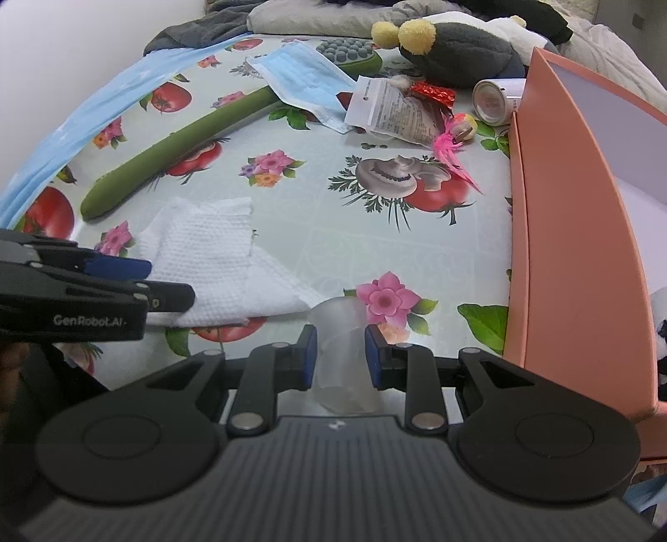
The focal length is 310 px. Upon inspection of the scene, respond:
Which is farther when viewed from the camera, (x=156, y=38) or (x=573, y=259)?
(x=156, y=38)

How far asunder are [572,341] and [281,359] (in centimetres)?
11.6

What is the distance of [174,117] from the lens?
0.367 m

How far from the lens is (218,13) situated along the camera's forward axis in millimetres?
684

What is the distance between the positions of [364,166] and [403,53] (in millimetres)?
275

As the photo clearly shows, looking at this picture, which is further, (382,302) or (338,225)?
(338,225)

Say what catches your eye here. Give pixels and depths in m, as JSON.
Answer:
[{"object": "printed packet", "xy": [396, 113], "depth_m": 0.288}, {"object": "orange box", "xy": [575, 250], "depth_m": 0.115}, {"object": "pink feather toy", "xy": [450, 142], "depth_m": 0.300}]

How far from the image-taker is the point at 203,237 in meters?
0.232

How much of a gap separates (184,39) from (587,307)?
972 millimetres

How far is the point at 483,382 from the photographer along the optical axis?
0.244 feet

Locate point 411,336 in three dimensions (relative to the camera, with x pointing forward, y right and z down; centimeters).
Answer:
(18.6, 4.6, 4.7)

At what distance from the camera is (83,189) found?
0.262 meters

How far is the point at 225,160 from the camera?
0.299 meters

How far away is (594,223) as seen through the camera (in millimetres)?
101

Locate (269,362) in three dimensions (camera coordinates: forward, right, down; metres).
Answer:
(0.091, -0.021, 0.032)

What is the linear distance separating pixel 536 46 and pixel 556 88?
29.2 cm

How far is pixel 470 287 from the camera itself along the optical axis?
203 millimetres

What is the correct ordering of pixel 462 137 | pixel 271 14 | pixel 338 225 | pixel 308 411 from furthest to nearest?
pixel 271 14, pixel 462 137, pixel 338 225, pixel 308 411
